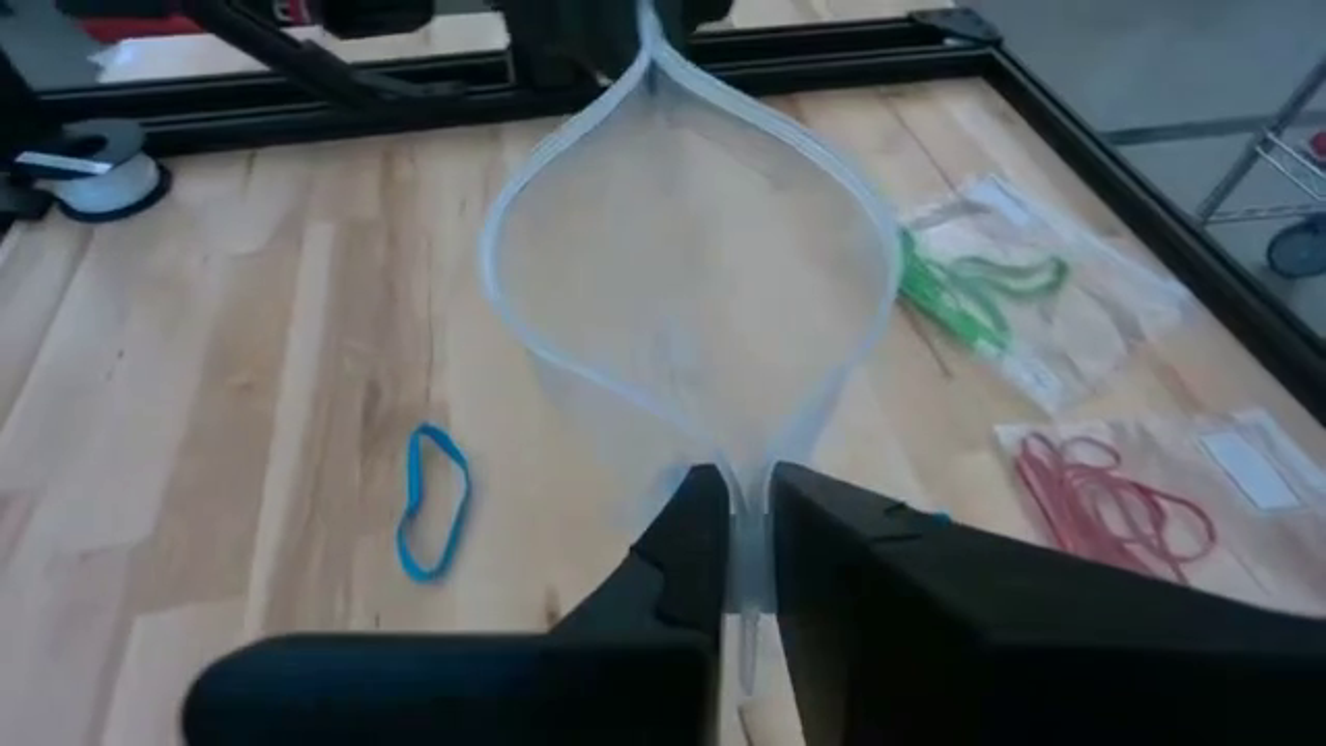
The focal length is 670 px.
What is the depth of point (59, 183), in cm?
41.9
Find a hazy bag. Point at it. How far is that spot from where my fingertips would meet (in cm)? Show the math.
Where the fingertips would meet: pixel (730, 492), depth ≈ 10.9 cm
Hazy bag: pixel (1043, 299), depth ≈ 40.5 cm
Forward = object depth - fingertip depth = 40.5 - 10.9 = 29.6 cm
Right of the fingertips ≈ 21.9 cm
Down from the fingertips ≈ -6.6 cm
Distance = √(forward² + right² + down²) = √(29.6² + 21.9² + (-6.6)²) = 37.4 cm
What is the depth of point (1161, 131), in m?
1.872
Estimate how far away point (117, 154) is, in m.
0.426
